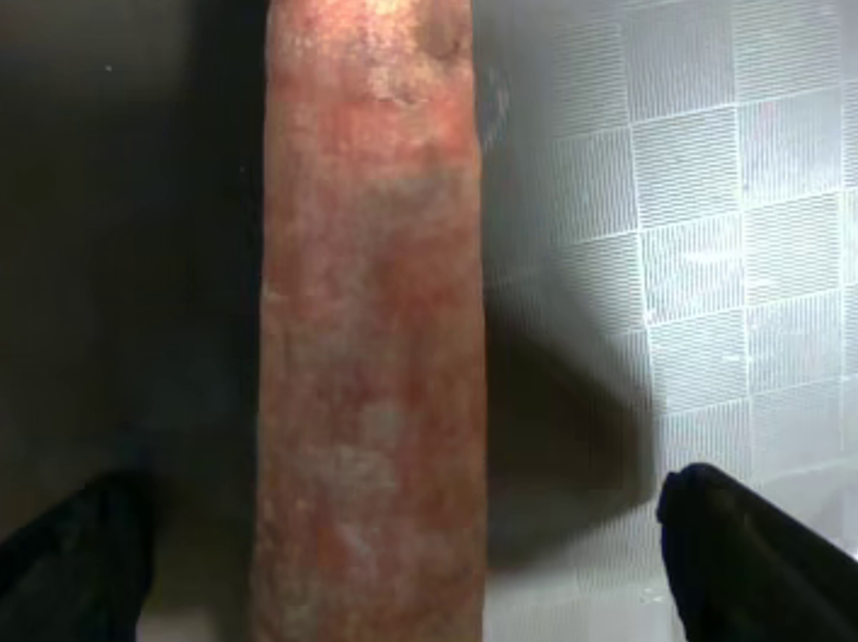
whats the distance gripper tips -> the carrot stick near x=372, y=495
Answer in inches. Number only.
1.0

